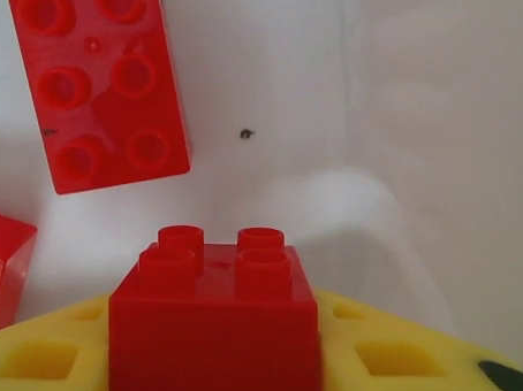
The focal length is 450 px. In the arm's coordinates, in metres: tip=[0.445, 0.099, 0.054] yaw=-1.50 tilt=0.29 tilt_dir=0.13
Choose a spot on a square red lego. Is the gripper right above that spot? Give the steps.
Square red lego: at (213, 332)
Spot straight below the gripper: (219, 312)
Gap right in the image ≈ -0.001 m
Gap up in the image ≈ 0.012 m (measured parallel to the ground, though from here the point appears below the landing spot)
Image right, in the arm's axes = (cos(yaw), sin(yaw)) = (cos(-1.50), sin(-1.50)) = (0.071, -0.997)
Image up, in the arm's axes = (-sin(yaw), cos(yaw)) = (0.997, 0.071)
Move = gap right × image right + gap up × image up = -0.001 × (0.071, -0.997) + 0.012 × (0.997, 0.071) = (0.012, 0.002) m
New position = tip + move = (0.445, 0.099) + (0.012, 0.002) = (0.457, 0.101) m
Length of the move = √(0.012² + 0.002²) = 0.012 m
Lined up (within 0.02 m)? 0.012 < 0.02, so yes
